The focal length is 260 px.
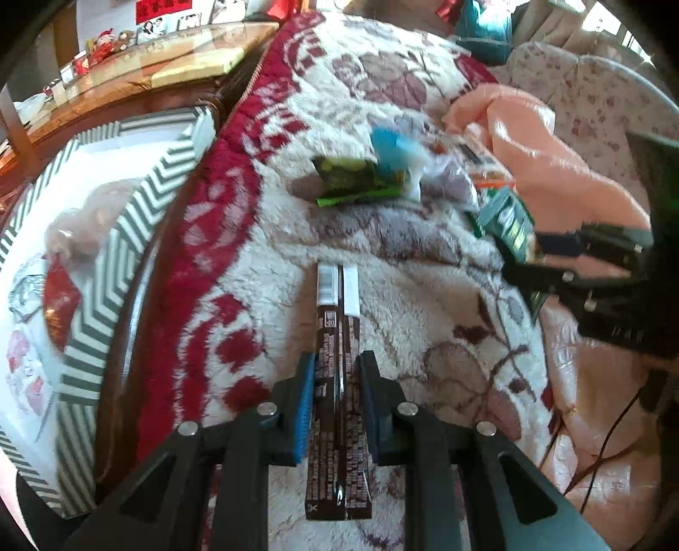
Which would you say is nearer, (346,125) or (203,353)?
(203,353)

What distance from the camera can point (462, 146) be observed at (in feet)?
0.845

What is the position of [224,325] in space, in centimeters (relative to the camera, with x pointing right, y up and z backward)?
(-6.8, -2.0, -14.8)

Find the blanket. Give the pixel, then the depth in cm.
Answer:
[425, 276], 18.3 cm

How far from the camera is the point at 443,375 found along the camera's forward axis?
0.155 metres

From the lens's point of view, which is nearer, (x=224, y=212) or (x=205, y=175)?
(x=224, y=212)

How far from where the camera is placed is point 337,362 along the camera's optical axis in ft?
0.396

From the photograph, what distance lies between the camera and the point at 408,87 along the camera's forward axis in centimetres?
33.6

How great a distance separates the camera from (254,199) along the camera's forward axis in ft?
0.612

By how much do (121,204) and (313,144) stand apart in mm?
183

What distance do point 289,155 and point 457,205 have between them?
15.7 cm

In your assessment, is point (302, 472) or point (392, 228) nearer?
point (302, 472)

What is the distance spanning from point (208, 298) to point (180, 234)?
64mm

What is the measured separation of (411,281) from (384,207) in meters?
0.062

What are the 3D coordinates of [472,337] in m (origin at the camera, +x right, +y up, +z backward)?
(0.100, -0.033, -0.171)

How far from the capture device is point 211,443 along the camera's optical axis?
0.208 feet

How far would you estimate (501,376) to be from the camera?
16.6cm

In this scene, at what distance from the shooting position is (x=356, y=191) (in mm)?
174
